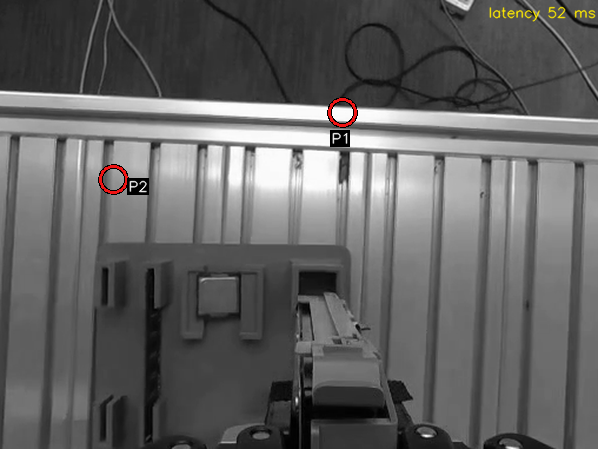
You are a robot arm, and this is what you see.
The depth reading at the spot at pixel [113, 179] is 394 mm.
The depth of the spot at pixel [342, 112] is 393 mm.
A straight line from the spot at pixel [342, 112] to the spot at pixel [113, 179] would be 200 mm long.
